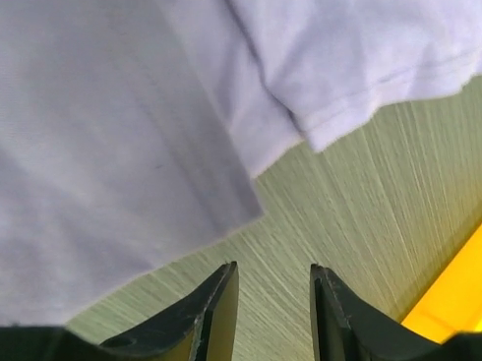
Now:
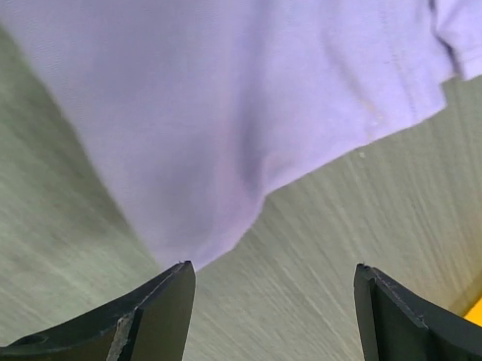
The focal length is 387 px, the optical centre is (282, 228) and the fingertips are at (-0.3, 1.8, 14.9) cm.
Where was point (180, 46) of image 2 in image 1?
out of view
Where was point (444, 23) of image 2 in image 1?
[276, 76]
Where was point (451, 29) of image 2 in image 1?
[289, 82]
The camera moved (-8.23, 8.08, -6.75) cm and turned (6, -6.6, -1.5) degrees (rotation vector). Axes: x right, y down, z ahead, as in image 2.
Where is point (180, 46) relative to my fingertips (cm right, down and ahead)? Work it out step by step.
Same point in image 1: out of view, so can't triangulate
Depth by eye ≈ 16.8 cm
Right of the camera = (x - centre x) · depth / focal length = (180 - 282) · 16.8 / 387 = -4.4 cm
Down from the camera = (y - centre y) · depth / focal length = (46 - 228) · 16.8 / 387 = -7.9 cm
Offset = (right, down, depth) - fingertips = (-4.4, -7.9, 16.8) - (-0.3, 1.8, 14.9) = (-4.1, -9.7, 1.9) cm
Is that point where the fingertips would close? no
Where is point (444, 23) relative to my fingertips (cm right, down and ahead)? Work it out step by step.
Same point in image 1: (276, 76)
Lens distortion: small
With the camera's turn undone = (276, 76) rotated by (-6, 6.6, 1.5) degrees = (324, 121)
Disparity in x = 324 - 444 = -120 px
Pixels from centre = 324 - 282 = 42 px
Depth = (focal length · move right - pixels from centre · move ahead) / disparity = (387 · (-8.23) - 42 · (-6.75)) / (-120) = (-3185.01 - (-283.5)) / (-120) = -2901.51 / (-120) = 24.2 cm
Right of the camera ≈ 10.2 cm
Down from the camera ≈ -13.1 cm
Offset = (right, down, depth) - fingertips = (10.2, -13.1, 24.2) - (-0.3, 1.8, 14.9) = (10.5, -14.9, 9.3) cm
Is that point where the fingertips would close? no
